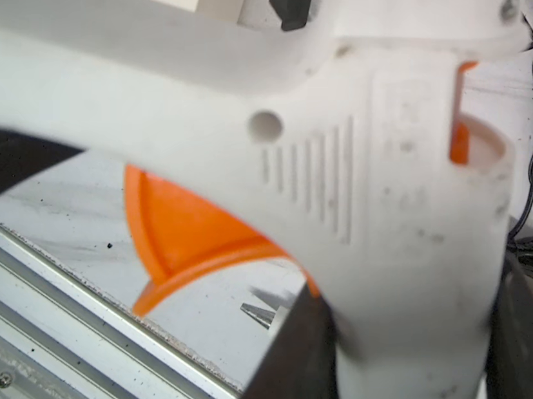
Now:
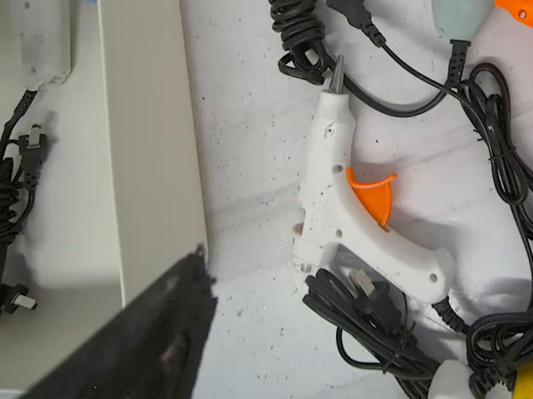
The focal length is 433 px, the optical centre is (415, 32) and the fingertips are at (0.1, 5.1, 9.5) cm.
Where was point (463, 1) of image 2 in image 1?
out of view
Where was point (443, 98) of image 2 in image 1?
[525, 50]
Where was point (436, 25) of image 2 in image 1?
out of view
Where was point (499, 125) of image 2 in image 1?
out of view
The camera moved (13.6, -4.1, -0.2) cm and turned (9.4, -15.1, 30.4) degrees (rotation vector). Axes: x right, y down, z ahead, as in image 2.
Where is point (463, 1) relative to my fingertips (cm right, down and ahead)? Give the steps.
Same point in image 1: out of view, so can't triangulate
Estimated depth ≈ 24.8 cm
Right of the camera = (x - centre x) × depth / focal length = (463 - 415) × 24.8 / 433 = 2.7 cm
Down from the camera = (y - centre y) × depth / focal length = (1 - 32) × 24.8 / 433 = -1.8 cm
From the fingertips = (right, down, depth) - fingertips = (2.7, -1.8, 24.8) - (0.1, 5.1, 9.5) = (2.6, -6.9, 15.3) cm
Between the fingers? no
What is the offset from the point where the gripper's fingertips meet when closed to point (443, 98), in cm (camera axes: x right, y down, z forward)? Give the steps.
Same point in image 1: (525, 50)
Lens distortion: small
Without the rotation = (525, 50) rotated by (-9.4, 15.1, -30.4) degrees = (667, 27)
Disparity in x = 667 - 443 = 224 px
Pixels from centre = 667 - 415 = 252 px
Depth = (focal length × move right - pixels from centre × move ahead) / disparity = (433 × 13.6 - 252 × (-0.2)) / 224 = (5888.8 - (-50.4)) / 224 = 5939.2 / 224 = 26.5 cm
Right of the camera ≈ 1.7 cm
Down from the camera ≈ 3.7 cm
From the fingertips = (right, down, depth) - fingertips = (1.7, 3.7, 26.5) - (0.1, 5.1, 9.5) = (1.6, -1.4, 17.0) cm
Between the fingers? no
